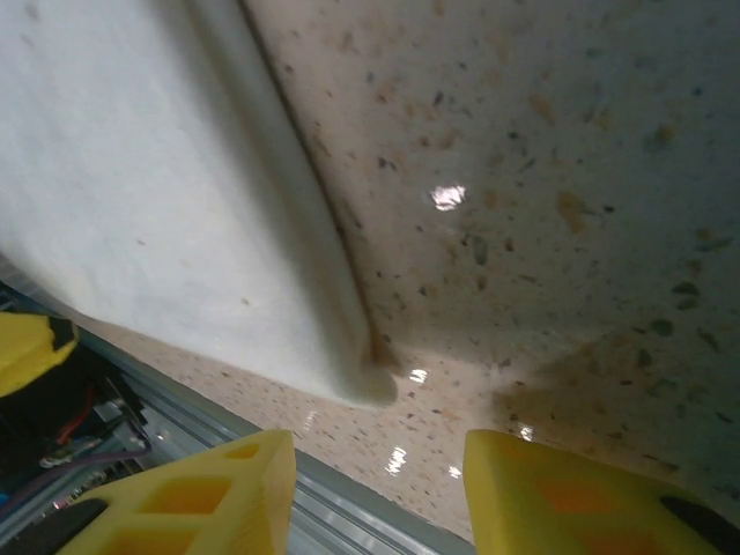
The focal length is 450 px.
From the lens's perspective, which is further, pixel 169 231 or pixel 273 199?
pixel 169 231

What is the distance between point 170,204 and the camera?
0.117 meters

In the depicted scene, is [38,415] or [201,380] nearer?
[201,380]

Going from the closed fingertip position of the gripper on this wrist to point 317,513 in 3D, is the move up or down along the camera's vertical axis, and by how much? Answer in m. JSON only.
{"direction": "down", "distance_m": 0.082}

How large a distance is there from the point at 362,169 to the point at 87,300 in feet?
0.734

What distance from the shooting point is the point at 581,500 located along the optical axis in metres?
0.070

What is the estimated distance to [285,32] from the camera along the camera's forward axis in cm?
7.3

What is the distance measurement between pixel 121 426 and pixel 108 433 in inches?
0.54

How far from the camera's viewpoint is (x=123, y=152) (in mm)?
119

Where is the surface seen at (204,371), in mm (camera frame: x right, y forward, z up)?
(-79, 213, -42)

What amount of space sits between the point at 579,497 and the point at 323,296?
0.195 ft

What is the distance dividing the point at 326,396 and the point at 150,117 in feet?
0.251

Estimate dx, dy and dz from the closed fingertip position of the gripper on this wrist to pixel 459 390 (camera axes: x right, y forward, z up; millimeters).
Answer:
(17, 3, 12)

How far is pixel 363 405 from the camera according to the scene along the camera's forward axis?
0.107 m

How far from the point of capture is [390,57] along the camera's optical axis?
0.063 m

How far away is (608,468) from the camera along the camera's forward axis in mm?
70

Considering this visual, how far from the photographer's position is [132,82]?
9.7cm

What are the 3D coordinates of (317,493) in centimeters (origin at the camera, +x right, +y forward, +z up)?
(-2.5, 20.5, -9.6)

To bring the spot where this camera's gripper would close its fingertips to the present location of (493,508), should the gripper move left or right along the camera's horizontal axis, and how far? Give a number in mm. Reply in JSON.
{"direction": "right", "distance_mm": 18}

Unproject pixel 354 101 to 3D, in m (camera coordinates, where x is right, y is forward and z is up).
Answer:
(-0.003, 0.071, 0.029)

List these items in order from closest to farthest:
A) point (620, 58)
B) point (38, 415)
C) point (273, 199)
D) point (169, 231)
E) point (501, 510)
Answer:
point (620, 58) → point (501, 510) → point (273, 199) → point (169, 231) → point (38, 415)

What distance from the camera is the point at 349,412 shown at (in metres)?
0.136

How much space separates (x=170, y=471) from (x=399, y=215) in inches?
2.20

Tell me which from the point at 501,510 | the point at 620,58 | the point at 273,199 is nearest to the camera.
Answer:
the point at 620,58

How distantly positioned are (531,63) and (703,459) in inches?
2.49

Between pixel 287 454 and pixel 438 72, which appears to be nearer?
pixel 438 72

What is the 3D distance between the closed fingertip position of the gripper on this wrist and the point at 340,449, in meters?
0.070
